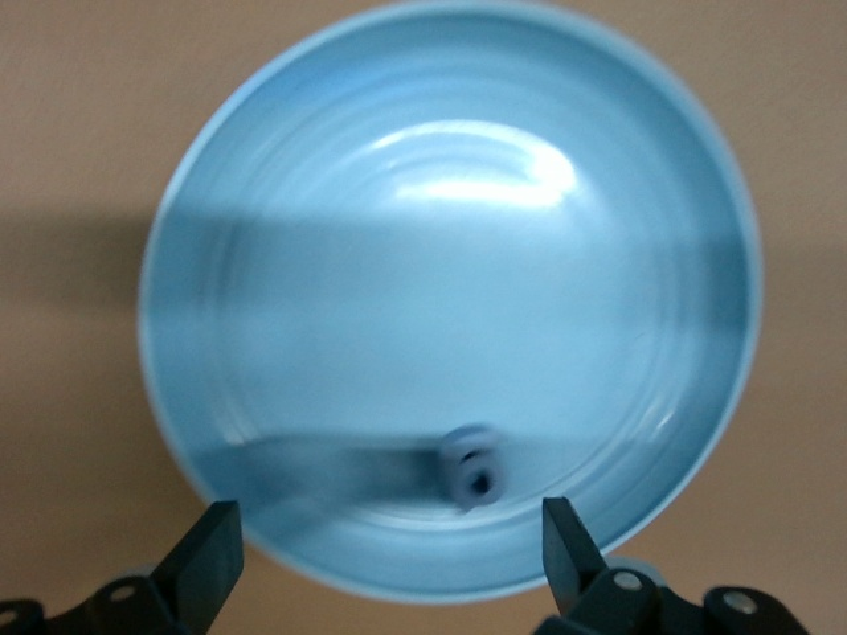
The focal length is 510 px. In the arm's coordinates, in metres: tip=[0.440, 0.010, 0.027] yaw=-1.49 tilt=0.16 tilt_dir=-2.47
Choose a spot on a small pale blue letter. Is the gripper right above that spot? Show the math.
Small pale blue letter: at (469, 470)
Going straight down, the gripper lands at: (389, 459)
Error right in the image ≈ 0.029 m
Error up in the image ≈ -0.002 m
Image right, in the arm's axes = (cos(yaw), sin(yaw)) = (cos(-1.49), sin(-1.49)) = (0.081, -0.997)
Image up, in the arm's axes = (-sin(yaw), cos(yaw)) = (0.997, 0.081)
Move = error right × image right + error up × image up = 0.029 × (0.081, -0.997) + (-0.002) × (0.997, 0.081) = (0.000, -0.029) m
Target = tip + move = (0.440, 0.010) + (0.000, -0.029) = (0.440, -0.019) m
Length of the move = √(0.000² + (-0.029)²) = 0.029 m
Lined up (within 0.02 m)? 0.029 ≥ 0.02, so no
